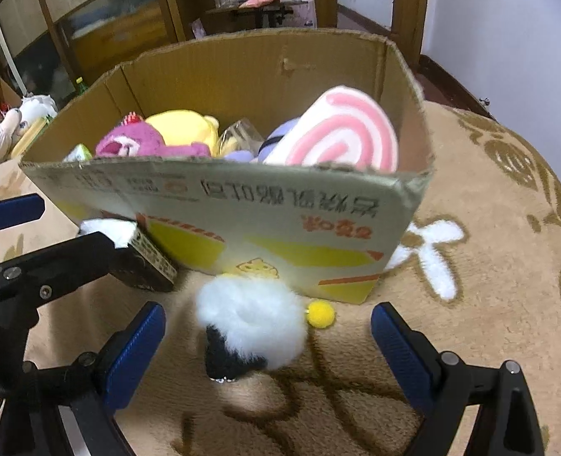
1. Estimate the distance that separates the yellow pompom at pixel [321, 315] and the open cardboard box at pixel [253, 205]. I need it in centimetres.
about 8.0 centimetres
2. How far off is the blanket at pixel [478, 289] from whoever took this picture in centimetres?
about 13.8 centimetres
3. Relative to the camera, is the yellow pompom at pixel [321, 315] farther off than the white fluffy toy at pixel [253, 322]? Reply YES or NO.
YES
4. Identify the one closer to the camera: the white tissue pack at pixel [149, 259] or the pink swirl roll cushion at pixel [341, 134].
the pink swirl roll cushion
